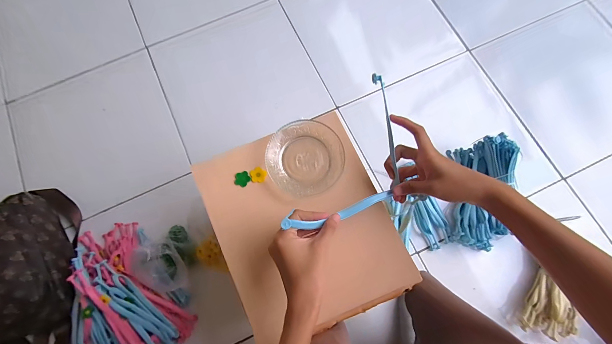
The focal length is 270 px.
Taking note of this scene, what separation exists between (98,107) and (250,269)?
24.81 inches

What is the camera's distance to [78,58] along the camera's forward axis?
50.21 inches

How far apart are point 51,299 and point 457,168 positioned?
0.734 meters

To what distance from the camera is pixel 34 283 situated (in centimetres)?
50.2

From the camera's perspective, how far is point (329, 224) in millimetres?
341

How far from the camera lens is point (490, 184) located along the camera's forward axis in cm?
30.4

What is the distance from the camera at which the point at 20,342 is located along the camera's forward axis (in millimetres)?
558

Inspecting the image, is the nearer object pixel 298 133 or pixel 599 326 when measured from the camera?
pixel 599 326

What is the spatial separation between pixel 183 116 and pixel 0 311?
50.6cm

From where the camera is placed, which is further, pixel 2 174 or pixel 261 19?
pixel 2 174

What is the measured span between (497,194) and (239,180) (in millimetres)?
328

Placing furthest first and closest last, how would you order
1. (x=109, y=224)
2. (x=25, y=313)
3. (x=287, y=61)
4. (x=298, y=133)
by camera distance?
(x=287, y=61), (x=109, y=224), (x=25, y=313), (x=298, y=133)

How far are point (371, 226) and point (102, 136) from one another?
696 millimetres

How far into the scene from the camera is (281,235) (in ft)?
1.038

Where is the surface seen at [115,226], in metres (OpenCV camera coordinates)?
(-0.432, 0.123, 0.619)

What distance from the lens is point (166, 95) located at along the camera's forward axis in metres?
0.711

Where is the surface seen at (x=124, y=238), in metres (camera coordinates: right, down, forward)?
(-0.404, 0.148, 0.608)

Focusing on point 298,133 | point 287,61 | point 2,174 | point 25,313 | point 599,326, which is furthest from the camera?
point 2,174

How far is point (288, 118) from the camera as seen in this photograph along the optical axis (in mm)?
733

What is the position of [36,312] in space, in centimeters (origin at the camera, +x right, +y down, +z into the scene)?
(-50.4, 26.3, 50.9)

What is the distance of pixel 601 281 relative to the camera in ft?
0.792

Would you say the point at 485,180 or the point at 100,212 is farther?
the point at 100,212

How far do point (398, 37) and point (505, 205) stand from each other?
2.386 feet
